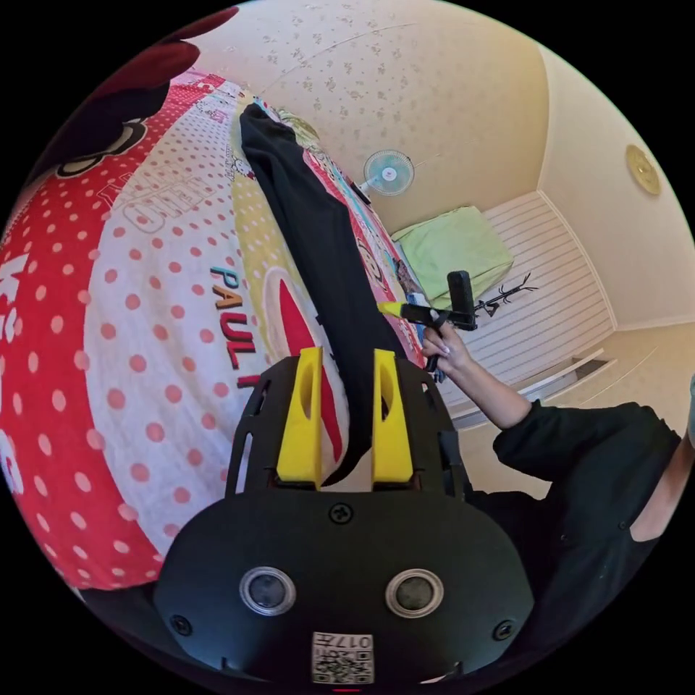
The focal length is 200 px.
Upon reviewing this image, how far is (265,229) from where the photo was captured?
0.189 meters

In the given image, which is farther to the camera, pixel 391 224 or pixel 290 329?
pixel 391 224

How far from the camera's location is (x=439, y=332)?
0.357 meters

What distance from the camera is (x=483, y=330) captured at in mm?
2067

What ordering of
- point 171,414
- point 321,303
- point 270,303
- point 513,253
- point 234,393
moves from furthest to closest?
point 513,253
point 321,303
point 270,303
point 234,393
point 171,414

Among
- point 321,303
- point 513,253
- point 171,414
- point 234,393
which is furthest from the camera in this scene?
point 513,253

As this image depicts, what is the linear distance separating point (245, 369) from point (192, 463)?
0.065m

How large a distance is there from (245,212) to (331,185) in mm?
664

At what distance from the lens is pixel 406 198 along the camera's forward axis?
61.52 inches

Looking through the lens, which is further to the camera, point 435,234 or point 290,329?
point 435,234

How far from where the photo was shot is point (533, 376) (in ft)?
5.888

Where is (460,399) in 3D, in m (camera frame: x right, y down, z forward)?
(1.394, 0.574, 2.355)

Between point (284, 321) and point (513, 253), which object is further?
point (513, 253)

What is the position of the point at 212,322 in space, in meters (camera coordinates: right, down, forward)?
(-0.086, -0.020, 0.109)

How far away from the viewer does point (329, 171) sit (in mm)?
735

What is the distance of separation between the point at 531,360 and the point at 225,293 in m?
2.753

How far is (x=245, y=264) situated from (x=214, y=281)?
4.0 centimetres

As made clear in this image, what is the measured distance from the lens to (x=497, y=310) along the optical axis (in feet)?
6.383

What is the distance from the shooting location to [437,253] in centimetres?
188.1

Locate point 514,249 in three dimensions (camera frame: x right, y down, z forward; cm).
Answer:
(193.4, -124.8, 175.1)

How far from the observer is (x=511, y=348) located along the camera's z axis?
6.308ft

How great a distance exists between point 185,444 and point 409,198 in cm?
224.0

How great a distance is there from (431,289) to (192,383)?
7.121ft
